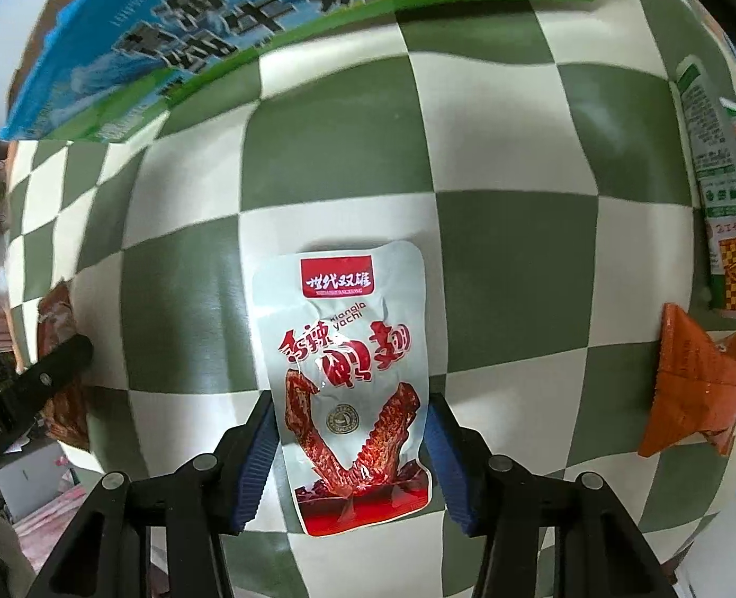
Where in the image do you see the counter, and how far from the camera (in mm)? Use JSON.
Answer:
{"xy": [501, 251], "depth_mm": 138}

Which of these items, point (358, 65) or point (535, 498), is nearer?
point (535, 498)

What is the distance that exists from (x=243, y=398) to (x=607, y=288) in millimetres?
188

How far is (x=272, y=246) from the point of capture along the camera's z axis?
137 mm

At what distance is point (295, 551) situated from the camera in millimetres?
141

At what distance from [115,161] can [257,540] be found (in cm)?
27.4

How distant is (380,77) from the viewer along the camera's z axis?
136mm

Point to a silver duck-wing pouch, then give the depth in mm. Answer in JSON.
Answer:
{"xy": [348, 379], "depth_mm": 109}

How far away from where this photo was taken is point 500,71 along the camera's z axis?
13.0cm

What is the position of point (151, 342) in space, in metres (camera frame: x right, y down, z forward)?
(-0.113, 0.022, 0.143)

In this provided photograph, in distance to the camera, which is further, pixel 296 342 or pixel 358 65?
pixel 358 65

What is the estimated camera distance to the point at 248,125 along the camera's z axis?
144 millimetres

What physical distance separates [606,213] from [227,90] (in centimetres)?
22.3

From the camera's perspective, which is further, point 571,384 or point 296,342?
point 571,384

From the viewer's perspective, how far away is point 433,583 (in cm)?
14.2

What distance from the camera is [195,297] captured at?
0.139 m

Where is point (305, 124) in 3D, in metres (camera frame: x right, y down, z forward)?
(-0.029, -0.084, 0.139)

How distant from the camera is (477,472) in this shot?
0.072 meters

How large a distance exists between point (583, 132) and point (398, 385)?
0.157 m

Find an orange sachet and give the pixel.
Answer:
[698,384]
